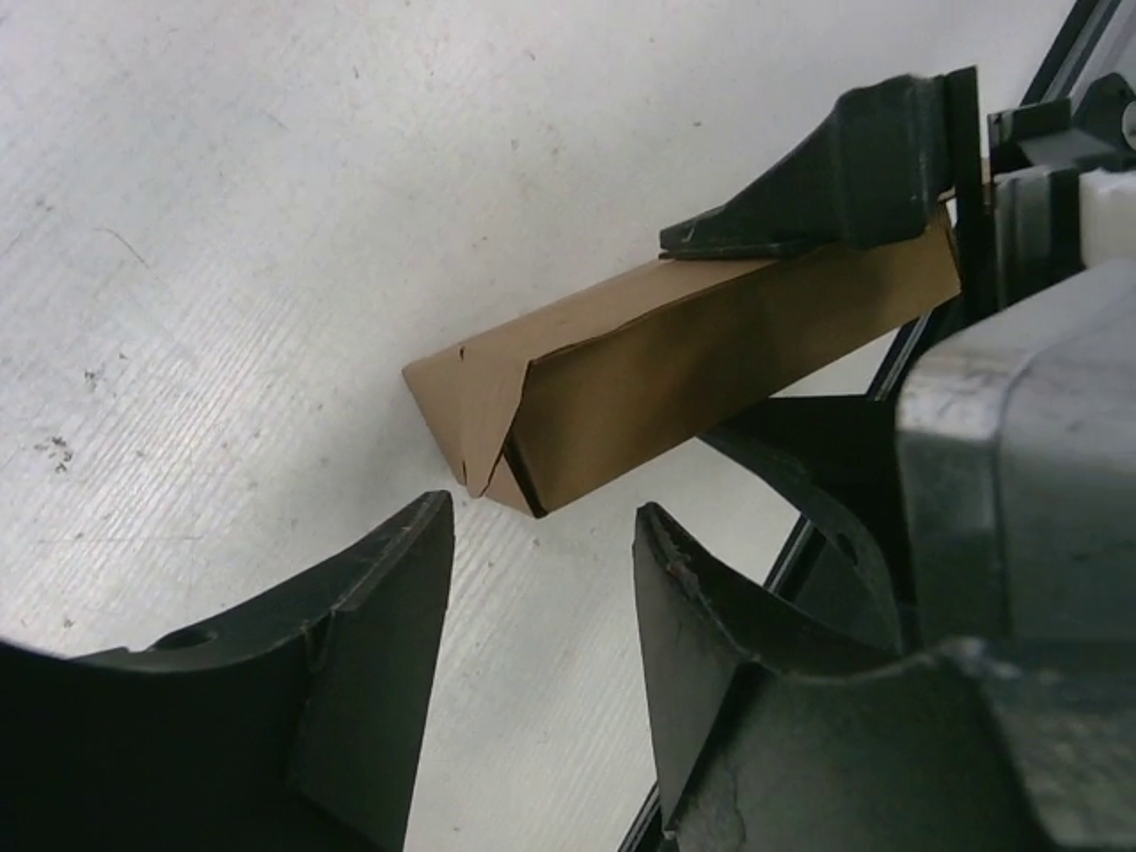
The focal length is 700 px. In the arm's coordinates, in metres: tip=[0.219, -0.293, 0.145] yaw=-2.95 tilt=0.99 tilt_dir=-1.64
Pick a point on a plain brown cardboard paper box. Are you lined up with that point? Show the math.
Plain brown cardboard paper box: at (558, 400)
Going straight down, the gripper lands at: (540, 514)
Gap right in the image ≈ 0.012 m
Gap up in the image ≈ 0.026 m
Image right, in the arm's axes = (cos(yaw), sin(yaw)) = (cos(-2.95), sin(-2.95)) = (-0.982, -0.190)
Image up, in the arm's axes = (-sin(yaw), cos(yaw)) = (0.190, -0.982)
Move = gap right × image right + gap up × image up = 0.012 × (-0.982, -0.190) + 0.026 × (0.190, -0.982) = (-0.007, -0.028) m
New position = tip + move = (0.219, -0.293) + (-0.007, -0.028) = (0.212, -0.321) m
Distance to move = √((-0.007)² + (-0.028)²) = 0.029 m
Lined up (within 0.02 m)? 0.029 ≥ 0.02, so no
